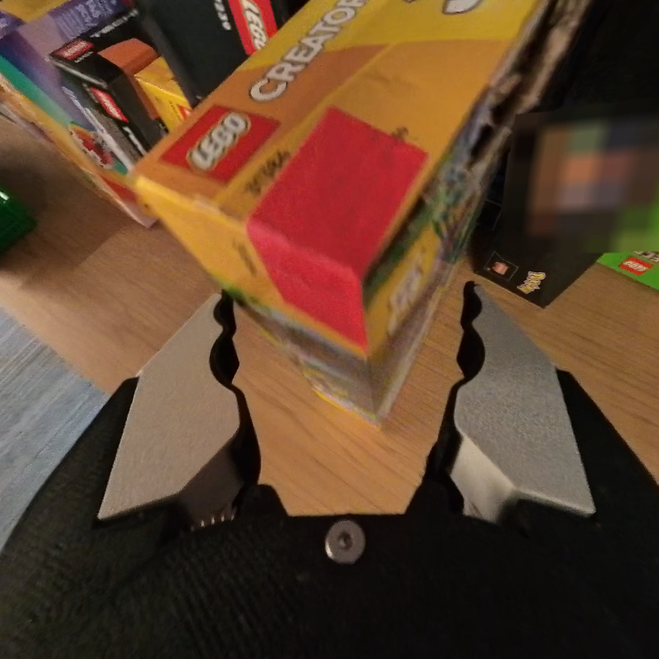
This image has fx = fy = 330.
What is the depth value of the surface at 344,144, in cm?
6.9 cm.
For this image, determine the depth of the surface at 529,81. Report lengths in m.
0.101 m.
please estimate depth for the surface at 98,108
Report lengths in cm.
24.2 cm.
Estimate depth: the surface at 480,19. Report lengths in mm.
80 mm.
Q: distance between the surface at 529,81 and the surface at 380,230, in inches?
3.8 in.
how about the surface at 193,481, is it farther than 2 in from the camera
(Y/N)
Y.
